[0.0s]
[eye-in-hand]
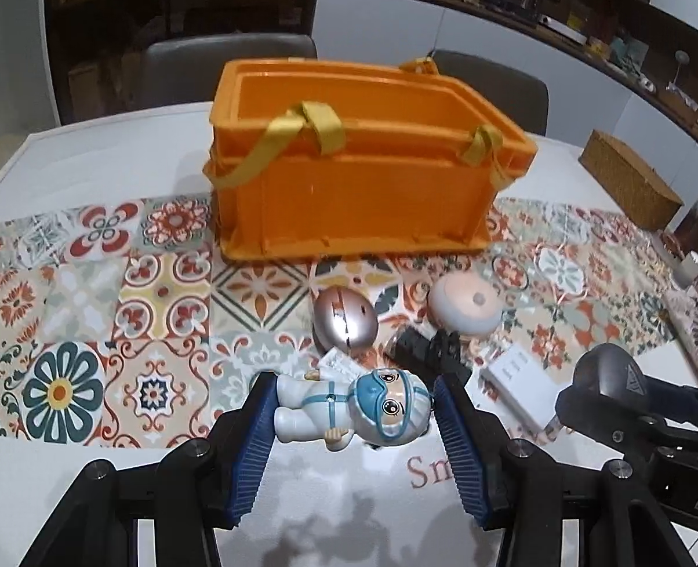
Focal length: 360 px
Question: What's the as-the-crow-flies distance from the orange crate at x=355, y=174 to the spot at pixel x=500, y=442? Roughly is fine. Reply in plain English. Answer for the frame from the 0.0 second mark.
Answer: 24 cm or so.

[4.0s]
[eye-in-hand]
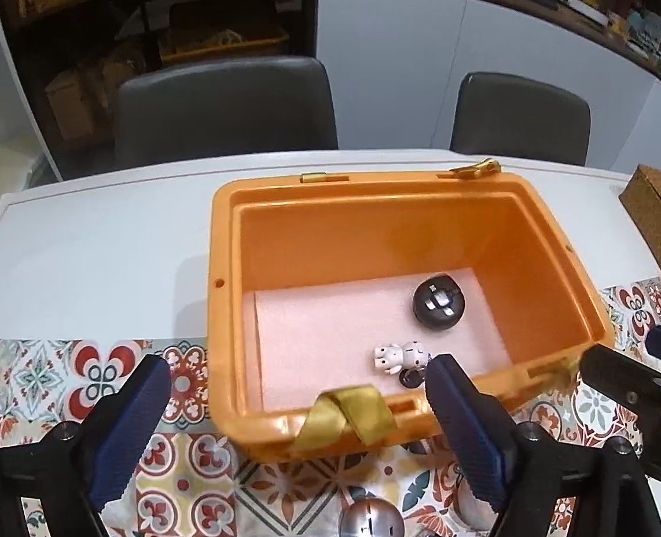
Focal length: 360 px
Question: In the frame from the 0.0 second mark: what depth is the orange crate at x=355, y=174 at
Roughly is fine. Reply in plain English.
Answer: 28 cm, roughly.

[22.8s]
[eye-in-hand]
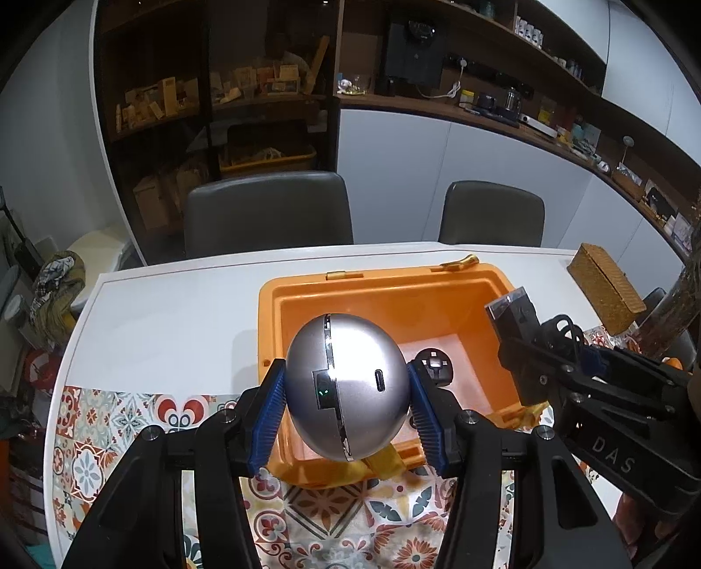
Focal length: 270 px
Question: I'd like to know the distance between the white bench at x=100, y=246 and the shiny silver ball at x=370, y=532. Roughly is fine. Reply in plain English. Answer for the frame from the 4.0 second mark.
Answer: Roughly 45 cm.

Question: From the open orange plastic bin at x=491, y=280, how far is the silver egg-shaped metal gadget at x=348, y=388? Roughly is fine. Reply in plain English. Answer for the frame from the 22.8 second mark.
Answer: Straight line: 29 cm.

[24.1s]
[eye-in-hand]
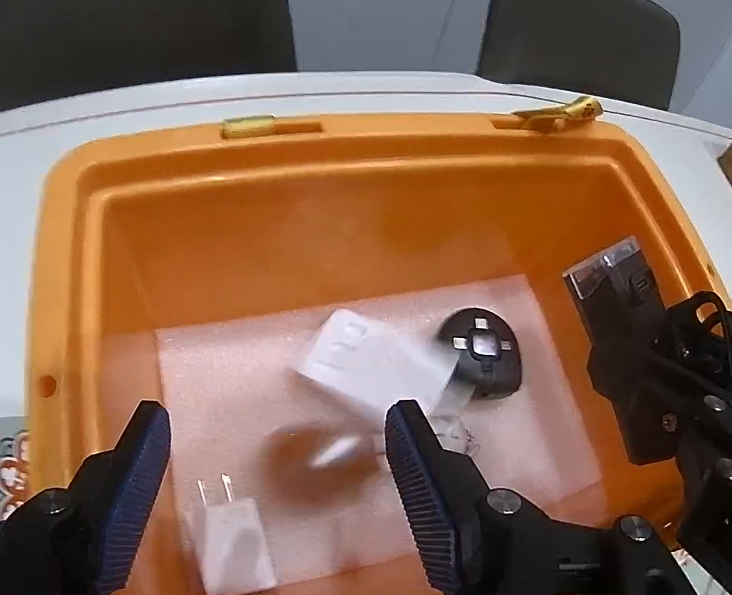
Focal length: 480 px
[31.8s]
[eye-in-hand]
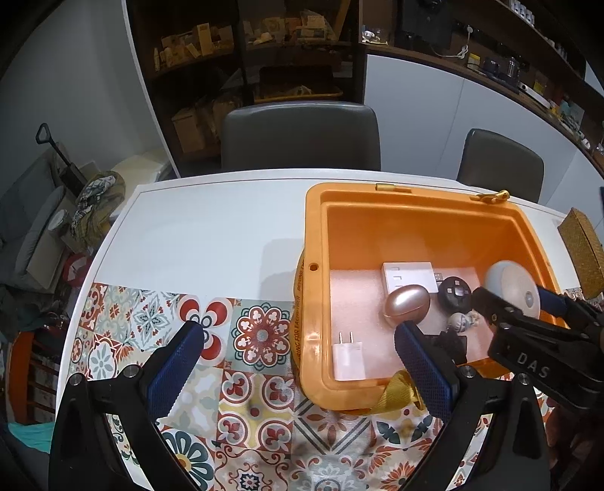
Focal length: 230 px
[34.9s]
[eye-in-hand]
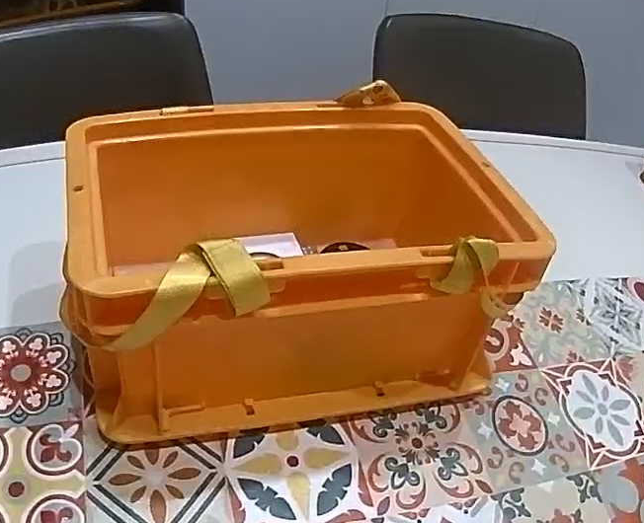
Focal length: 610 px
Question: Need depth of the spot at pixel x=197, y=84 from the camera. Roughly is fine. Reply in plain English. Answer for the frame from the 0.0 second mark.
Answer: Looks like 58 cm.

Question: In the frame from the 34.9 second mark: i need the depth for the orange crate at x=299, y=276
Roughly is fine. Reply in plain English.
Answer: Approximately 31 cm.

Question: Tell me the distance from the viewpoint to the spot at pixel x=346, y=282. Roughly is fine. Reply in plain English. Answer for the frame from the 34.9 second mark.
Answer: 33 cm.

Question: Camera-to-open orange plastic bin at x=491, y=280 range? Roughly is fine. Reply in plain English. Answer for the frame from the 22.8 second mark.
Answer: 31 cm from the camera.

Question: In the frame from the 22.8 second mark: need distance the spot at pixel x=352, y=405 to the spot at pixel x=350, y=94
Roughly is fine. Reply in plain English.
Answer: roughly 99 cm

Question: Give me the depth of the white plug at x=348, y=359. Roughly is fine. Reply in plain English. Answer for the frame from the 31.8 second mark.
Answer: About 23 cm.

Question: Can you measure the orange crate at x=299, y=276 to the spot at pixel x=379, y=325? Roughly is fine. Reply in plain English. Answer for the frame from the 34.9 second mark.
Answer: Roughly 8 cm.

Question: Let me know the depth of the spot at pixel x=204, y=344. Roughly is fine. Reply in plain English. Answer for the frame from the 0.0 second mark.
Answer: I'd say 27 cm.

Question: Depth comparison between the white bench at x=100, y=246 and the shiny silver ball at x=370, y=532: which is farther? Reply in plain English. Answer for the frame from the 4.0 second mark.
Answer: The white bench is the more distant one.

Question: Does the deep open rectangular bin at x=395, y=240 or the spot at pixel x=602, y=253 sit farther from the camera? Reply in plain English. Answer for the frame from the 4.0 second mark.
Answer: I'd go with the spot at pixel x=602, y=253.

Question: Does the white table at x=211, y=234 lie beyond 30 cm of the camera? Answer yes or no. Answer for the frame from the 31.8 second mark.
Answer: yes

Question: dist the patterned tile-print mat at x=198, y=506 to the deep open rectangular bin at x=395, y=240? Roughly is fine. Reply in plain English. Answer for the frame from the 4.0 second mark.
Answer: Around 30 cm, point to point.

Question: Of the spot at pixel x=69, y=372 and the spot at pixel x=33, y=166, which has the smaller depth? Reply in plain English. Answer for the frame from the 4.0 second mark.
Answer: It's the spot at pixel x=69, y=372.

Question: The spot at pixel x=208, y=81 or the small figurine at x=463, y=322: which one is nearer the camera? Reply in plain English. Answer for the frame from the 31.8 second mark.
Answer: The small figurine at x=463, y=322 sits closer.

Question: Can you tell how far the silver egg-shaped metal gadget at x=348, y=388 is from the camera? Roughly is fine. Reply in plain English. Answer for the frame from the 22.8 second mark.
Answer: Close to 10 cm.

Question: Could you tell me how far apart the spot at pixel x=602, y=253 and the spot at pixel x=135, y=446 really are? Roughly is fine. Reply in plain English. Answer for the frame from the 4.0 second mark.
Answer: About 65 cm, straight-line.

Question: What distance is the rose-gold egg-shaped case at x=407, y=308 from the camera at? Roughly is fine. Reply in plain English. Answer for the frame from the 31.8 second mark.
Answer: It's 24 cm away.

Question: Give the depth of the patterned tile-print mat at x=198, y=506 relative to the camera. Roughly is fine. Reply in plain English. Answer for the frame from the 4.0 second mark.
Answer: Roughly 24 cm from the viewpoint.

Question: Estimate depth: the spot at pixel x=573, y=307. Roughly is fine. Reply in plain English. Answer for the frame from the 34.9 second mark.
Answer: Close to 56 cm.

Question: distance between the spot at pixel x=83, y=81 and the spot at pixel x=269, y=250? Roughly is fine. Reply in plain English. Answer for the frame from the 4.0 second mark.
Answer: Roughly 99 cm in a straight line.

